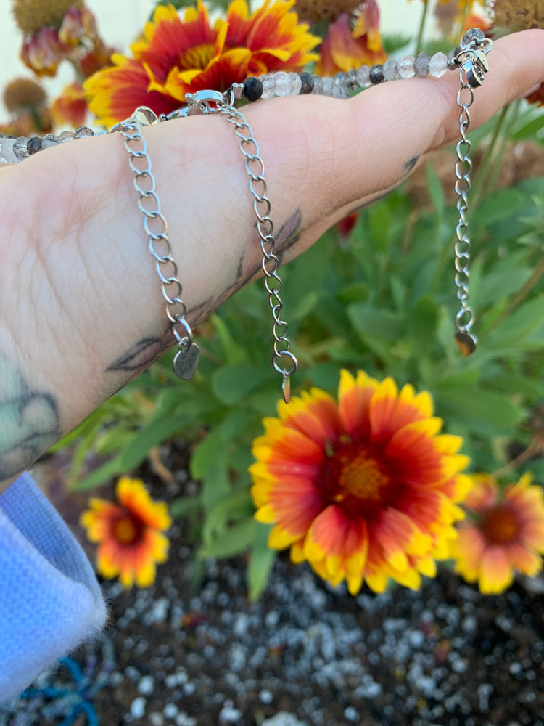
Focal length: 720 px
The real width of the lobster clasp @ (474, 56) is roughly 6 mm.
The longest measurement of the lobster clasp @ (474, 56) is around 11 mm.
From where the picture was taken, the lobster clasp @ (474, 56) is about 132 mm away.
